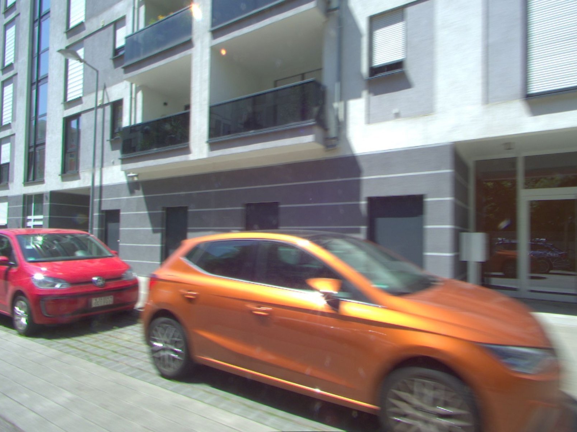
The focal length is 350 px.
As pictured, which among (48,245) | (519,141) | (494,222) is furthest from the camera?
(494,222)

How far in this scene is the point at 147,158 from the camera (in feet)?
35.6

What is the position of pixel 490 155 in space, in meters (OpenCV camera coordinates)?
(4.85, -1.38, 8.19)

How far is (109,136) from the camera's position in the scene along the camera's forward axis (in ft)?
43.3

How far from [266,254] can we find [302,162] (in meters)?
5.20

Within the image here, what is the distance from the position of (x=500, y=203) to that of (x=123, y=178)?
1256 cm

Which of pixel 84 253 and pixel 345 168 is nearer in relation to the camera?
pixel 84 253

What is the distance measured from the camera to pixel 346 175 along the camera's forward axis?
7655 millimetres

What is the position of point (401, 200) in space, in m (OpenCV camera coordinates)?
(2.29, -0.30, 7.00)

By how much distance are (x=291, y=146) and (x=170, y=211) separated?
507cm

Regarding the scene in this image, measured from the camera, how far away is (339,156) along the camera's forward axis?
25.5ft

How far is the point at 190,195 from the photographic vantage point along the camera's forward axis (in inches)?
415

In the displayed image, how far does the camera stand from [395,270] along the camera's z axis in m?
3.24

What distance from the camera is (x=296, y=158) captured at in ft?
27.8

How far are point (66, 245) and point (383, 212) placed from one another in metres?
6.10

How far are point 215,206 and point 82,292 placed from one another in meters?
4.85

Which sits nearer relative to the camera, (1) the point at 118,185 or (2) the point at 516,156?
(2) the point at 516,156

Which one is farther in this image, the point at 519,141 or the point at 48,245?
the point at 48,245

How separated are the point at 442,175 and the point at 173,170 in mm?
7858

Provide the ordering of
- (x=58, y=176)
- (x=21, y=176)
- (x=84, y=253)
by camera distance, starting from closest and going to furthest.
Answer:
1. (x=84, y=253)
2. (x=58, y=176)
3. (x=21, y=176)

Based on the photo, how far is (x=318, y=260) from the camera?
2.75 meters

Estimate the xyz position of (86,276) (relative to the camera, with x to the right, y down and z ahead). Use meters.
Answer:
(-3.03, 0.88, 5.51)

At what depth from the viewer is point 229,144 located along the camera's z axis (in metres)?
8.92
